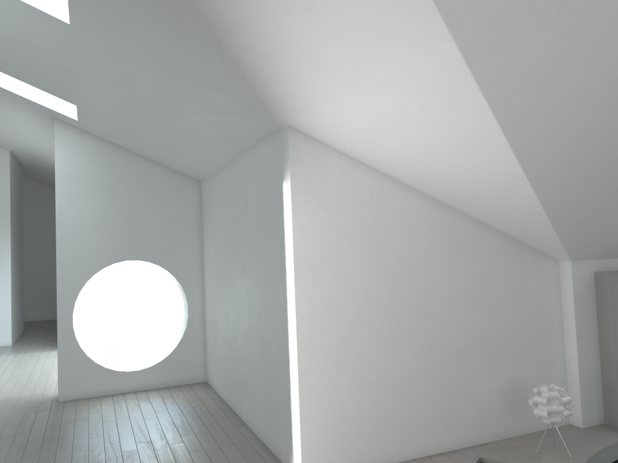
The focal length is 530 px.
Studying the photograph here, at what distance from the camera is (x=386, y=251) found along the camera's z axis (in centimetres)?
424

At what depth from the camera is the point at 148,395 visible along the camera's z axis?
6.38 m

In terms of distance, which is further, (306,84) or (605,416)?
(605,416)

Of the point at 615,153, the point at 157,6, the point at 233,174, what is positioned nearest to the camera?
the point at 157,6

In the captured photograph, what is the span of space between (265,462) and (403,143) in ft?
8.94

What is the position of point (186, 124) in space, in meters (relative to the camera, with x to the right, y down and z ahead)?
(-1.11, -0.83, 4.85)

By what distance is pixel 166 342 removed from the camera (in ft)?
33.1

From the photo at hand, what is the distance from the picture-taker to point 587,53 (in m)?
2.60

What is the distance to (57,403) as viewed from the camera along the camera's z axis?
244 inches

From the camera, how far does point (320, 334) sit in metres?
3.98

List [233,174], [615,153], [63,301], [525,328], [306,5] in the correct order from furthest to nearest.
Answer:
[63,301], [233,174], [525,328], [615,153], [306,5]

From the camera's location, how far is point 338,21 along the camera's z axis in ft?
8.15

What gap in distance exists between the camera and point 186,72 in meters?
3.70

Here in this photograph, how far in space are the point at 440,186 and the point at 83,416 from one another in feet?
14.5

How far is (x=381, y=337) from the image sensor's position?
13.7ft

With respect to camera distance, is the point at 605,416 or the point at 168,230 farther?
the point at 168,230

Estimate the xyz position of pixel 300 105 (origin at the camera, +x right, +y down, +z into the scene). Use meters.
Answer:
(-0.05, -0.73, 3.56)

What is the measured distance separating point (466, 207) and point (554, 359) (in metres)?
1.70

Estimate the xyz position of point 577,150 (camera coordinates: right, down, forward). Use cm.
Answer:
(166, -40, 330)

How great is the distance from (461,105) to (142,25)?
1.95m

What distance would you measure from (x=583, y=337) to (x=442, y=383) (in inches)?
58.0

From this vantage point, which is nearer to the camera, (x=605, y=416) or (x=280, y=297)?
(x=280, y=297)

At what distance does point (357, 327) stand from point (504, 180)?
1.53 meters
